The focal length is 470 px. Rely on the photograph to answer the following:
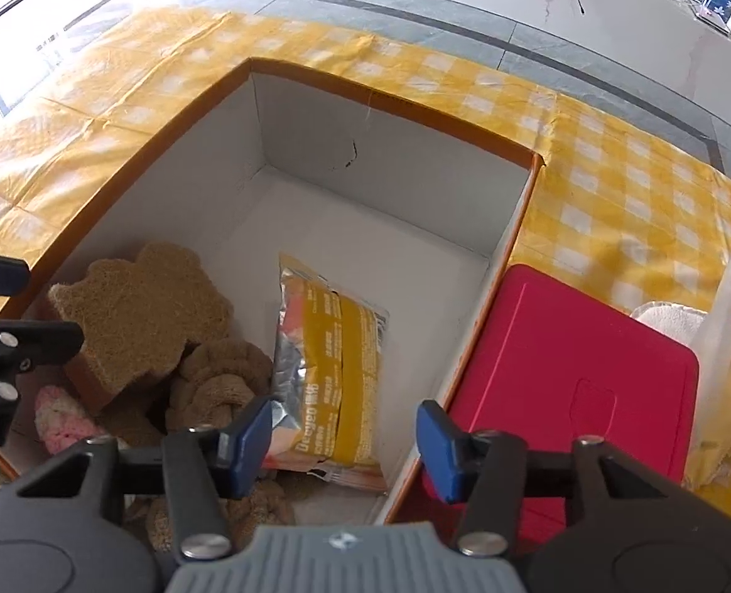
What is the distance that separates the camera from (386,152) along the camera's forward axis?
0.320m

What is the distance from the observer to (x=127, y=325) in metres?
0.229

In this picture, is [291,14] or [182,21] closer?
[182,21]

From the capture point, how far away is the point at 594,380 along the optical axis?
19.1 cm

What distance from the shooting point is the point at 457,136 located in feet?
0.921

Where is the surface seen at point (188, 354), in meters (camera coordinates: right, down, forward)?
(-0.101, 0.033, 0.254)

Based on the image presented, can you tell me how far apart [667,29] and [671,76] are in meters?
0.183

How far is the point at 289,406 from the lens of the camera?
235mm

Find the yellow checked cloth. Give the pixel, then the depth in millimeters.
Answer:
(636, 203), 408 millimeters

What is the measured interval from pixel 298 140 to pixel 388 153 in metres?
0.077

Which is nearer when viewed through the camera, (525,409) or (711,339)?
(525,409)

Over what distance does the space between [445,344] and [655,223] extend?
26.5cm

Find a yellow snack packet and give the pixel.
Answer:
[331, 366]

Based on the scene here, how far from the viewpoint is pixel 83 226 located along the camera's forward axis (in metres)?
0.225

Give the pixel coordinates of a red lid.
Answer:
[573, 378]

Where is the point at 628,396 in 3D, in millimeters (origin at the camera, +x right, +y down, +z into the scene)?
(120, 45, 187)

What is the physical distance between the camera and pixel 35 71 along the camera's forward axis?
1198 millimetres

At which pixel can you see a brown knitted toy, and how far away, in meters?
[222, 378], 0.241 meters

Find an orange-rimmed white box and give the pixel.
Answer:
[404, 115]

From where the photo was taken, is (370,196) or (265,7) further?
(265,7)

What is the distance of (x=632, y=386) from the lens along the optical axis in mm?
190

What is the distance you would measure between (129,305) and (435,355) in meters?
0.197
